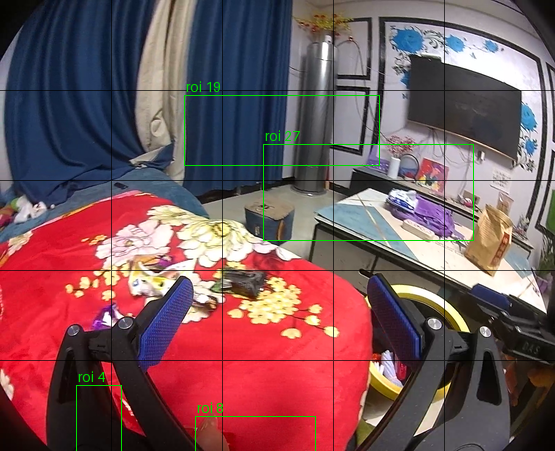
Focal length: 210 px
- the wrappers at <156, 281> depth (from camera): 24.5 centimetres
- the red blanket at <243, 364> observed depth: 17.5 centimetres
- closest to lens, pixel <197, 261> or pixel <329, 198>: pixel <197, 261>
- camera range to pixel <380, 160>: 196.7 centimetres
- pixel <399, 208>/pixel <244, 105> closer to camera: pixel <399, 208>
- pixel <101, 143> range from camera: 106.2 centimetres
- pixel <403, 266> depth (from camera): 66.8 centimetres
